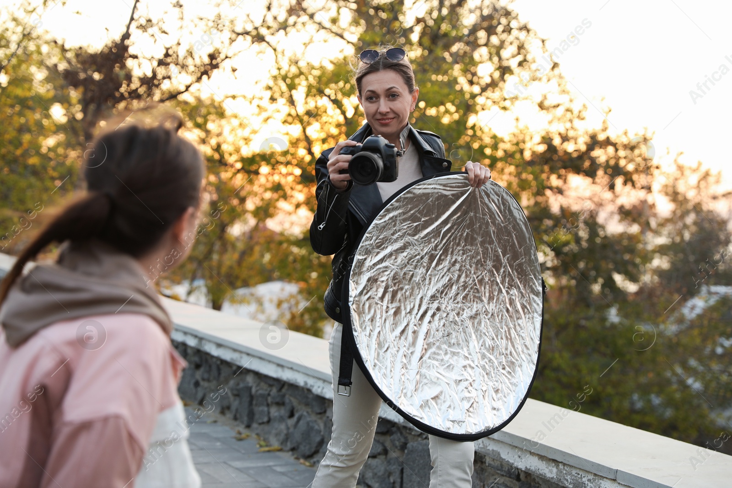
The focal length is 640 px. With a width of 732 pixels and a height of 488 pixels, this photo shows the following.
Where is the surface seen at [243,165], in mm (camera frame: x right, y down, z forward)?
(-1711, -1090, 8945)

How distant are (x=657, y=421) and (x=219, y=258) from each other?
8.38 metres

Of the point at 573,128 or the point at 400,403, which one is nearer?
the point at 400,403

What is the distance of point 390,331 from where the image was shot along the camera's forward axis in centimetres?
220

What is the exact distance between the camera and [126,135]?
1.13m

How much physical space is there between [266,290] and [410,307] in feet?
36.5

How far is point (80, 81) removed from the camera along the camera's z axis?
803 centimetres

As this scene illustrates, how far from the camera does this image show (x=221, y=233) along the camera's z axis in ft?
38.4

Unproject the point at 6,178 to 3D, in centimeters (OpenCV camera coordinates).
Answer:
(-673, -122, 1202)

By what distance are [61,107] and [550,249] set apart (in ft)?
28.0

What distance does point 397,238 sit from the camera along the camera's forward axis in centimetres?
226

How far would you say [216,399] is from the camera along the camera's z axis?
178 inches

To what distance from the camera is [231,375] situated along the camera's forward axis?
4371 mm

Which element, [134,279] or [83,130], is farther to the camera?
[83,130]

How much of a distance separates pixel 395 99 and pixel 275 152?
6.34 meters

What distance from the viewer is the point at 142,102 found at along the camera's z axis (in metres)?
8.02

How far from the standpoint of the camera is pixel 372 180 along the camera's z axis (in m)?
2.00

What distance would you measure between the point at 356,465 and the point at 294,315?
9.04 metres

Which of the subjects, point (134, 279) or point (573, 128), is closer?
point (134, 279)

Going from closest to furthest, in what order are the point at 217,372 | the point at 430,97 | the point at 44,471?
the point at 44,471
the point at 217,372
the point at 430,97

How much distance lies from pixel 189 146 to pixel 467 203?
1.41 m

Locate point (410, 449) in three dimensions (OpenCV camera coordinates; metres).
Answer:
(0.21, 0.98, 3.05)

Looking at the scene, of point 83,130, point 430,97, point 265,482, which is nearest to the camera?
point 265,482
